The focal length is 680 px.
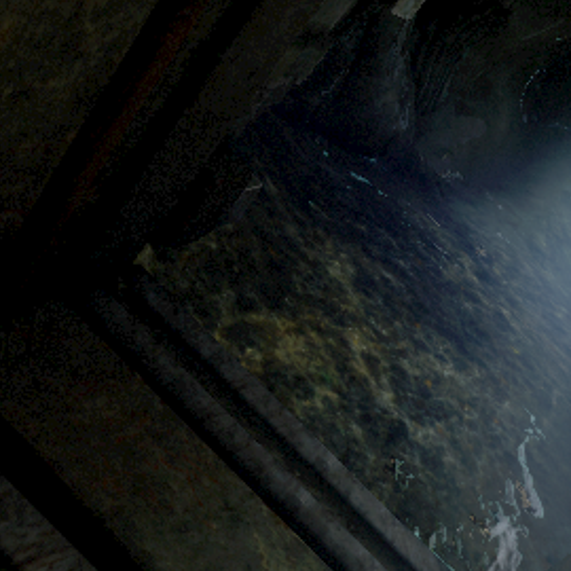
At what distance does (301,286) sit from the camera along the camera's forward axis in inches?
178

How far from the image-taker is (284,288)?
437cm

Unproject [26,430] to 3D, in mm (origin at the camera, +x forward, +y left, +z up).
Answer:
(2563, 867, -497)

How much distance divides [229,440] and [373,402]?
1.23 metres

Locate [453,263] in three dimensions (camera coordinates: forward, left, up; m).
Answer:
(6.89, -1.78, 0.23)

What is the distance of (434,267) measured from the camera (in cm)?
643

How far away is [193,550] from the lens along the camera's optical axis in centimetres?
259

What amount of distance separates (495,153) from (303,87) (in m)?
6.02

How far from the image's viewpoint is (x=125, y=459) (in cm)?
270

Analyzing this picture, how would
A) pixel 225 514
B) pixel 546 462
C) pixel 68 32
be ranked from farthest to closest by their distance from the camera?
pixel 546 462
pixel 225 514
pixel 68 32

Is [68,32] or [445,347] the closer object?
[68,32]

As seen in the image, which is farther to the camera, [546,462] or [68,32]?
[546,462]

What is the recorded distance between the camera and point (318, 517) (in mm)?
3065

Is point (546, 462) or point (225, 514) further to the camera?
point (546, 462)

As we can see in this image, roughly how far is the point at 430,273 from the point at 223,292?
2849 millimetres

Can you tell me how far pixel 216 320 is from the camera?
381cm

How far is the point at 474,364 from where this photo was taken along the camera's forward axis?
524 centimetres

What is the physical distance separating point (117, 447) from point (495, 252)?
675cm

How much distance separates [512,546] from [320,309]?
1.86 metres

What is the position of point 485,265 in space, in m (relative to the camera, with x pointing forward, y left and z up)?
(7.75, -2.39, 0.24)

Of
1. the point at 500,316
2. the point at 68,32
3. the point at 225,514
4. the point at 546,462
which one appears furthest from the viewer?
the point at 500,316

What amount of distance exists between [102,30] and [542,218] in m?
10.4

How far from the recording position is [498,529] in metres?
3.84
